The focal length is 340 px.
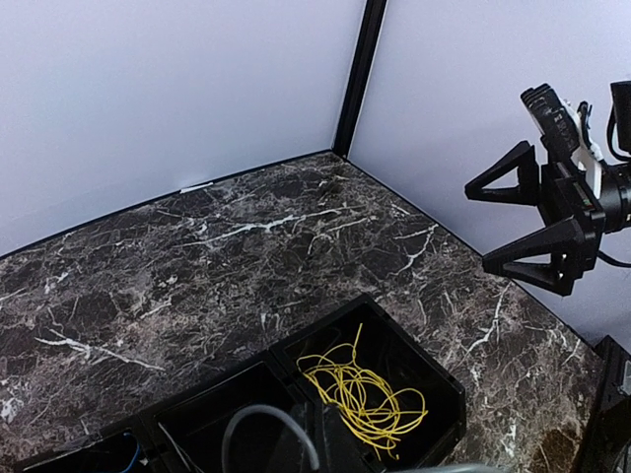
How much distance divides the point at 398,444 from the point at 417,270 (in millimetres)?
273

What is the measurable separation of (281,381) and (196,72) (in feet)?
1.496

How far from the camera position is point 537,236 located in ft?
0.662

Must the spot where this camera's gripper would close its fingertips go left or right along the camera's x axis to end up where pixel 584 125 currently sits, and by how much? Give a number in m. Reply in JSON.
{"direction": "right", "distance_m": 0.187}

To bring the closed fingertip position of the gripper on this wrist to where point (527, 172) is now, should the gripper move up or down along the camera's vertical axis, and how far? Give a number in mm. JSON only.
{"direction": "up", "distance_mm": 115}

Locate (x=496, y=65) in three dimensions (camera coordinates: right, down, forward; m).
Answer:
(0.327, -0.298, 0.470)

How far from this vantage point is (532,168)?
10.48 inches

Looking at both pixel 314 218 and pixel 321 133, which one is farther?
pixel 321 133

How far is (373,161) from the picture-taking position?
76.6 centimetres

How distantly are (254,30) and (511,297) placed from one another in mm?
609

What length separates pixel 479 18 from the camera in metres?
0.454

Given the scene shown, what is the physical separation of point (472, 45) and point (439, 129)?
0.594 feet

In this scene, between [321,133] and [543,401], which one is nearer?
[543,401]

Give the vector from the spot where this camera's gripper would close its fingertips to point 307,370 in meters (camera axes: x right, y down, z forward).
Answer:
(-0.003, 0.079, 0.232)

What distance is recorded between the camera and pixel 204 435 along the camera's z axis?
270 millimetres

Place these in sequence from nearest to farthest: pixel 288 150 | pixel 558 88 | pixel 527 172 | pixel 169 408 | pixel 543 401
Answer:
pixel 169 408 → pixel 527 172 → pixel 543 401 → pixel 558 88 → pixel 288 150

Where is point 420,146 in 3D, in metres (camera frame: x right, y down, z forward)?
(0.234, -0.189, 0.656)

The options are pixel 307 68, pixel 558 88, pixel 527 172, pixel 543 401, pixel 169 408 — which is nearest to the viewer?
pixel 169 408

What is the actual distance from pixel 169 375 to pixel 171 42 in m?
0.440

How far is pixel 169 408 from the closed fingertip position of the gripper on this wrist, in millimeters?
180

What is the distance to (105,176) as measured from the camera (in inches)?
18.23

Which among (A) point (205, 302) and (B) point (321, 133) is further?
(B) point (321, 133)

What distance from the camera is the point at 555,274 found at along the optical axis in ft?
0.696

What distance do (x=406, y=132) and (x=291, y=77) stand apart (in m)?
0.264

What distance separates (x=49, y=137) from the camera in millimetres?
362

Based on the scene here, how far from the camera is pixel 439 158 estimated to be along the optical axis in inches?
24.86

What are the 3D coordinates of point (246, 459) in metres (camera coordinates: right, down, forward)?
(-0.055, 0.203, 0.261)
